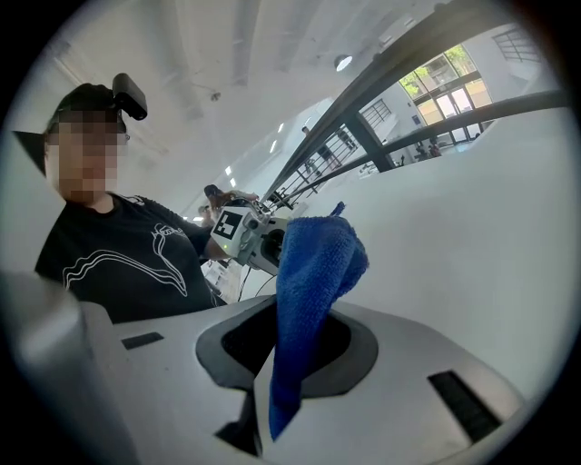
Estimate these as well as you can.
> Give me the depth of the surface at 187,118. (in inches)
roughly 88.0 inches
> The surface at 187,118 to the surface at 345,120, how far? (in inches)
roughly 154.3 inches
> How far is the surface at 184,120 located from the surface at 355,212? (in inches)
roughly 162.9 inches
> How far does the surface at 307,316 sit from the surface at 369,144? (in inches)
roughly 22.3 inches
